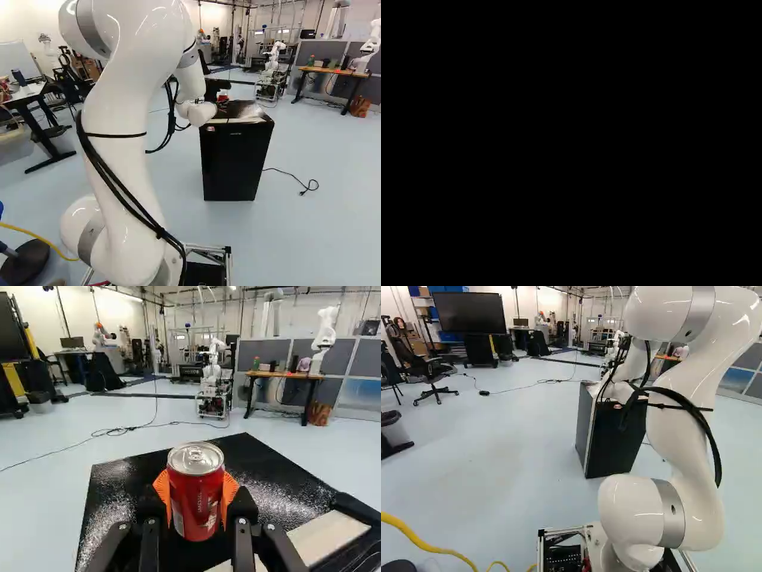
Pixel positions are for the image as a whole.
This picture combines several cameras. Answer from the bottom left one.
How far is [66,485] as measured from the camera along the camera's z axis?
5.099 feet

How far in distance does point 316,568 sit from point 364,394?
3755 millimetres

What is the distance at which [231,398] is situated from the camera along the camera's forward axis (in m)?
3.34

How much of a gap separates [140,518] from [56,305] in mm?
7671

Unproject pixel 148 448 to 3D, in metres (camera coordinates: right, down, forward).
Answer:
(-0.505, 0.245, 2.169)

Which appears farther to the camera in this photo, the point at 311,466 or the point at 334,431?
the point at 334,431

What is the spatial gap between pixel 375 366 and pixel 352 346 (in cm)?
46.5

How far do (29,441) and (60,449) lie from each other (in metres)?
0.64

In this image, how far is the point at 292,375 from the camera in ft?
8.84

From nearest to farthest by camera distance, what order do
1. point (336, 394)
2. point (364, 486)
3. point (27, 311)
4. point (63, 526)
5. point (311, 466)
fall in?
1. point (63, 526)
2. point (364, 486)
3. point (311, 466)
4. point (336, 394)
5. point (27, 311)

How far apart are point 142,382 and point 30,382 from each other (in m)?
3.14

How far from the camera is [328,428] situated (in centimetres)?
262.8

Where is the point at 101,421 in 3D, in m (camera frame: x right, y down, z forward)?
(-1.459, -0.106, 3.029)

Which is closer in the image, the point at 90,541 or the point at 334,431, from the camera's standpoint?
the point at 90,541

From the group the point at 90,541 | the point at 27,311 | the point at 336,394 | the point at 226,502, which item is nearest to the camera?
the point at 226,502

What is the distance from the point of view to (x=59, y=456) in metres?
2.02

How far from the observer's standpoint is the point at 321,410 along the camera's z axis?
269.1 cm

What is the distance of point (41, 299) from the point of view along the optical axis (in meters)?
5.31

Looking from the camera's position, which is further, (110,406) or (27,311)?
(27,311)

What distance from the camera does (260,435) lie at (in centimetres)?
246.8

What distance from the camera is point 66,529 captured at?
1.15 m

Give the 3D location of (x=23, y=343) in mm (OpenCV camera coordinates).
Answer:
(-2391, -1223, 2746)

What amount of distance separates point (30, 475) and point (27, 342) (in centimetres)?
230.4
